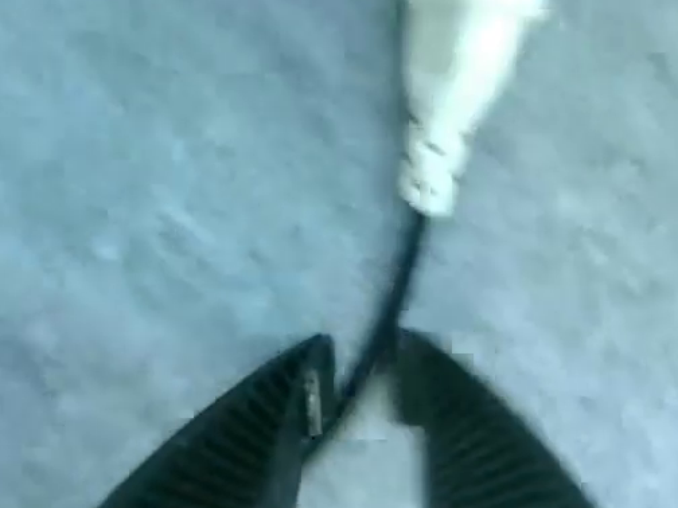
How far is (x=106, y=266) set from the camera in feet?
0.350

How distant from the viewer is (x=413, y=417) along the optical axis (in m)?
0.107

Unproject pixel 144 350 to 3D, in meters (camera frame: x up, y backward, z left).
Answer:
(-0.017, -0.111, 0.034)

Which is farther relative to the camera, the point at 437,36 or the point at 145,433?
the point at 145,433

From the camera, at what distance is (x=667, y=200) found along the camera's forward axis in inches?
4.07

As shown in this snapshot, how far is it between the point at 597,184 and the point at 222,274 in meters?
0.067

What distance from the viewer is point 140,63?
9.7 centimetres

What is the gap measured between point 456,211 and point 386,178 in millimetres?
14

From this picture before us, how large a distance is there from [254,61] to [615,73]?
0.193 ft

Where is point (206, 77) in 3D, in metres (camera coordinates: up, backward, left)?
(0.028, -0.098, 0.021)

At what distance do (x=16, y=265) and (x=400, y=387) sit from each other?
2.74 inches

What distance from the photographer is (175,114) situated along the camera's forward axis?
100mm

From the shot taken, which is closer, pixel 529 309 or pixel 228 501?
pixel 228 501

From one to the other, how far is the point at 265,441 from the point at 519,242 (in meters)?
0.054

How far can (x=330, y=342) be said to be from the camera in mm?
112

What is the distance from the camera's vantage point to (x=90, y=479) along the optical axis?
118mm

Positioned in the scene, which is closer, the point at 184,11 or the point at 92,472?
the point at 184,11

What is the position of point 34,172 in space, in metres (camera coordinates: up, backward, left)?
(0.013, -0.102, 0.049)

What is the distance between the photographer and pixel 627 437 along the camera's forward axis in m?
0.117

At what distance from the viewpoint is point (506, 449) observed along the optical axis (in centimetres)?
9.3
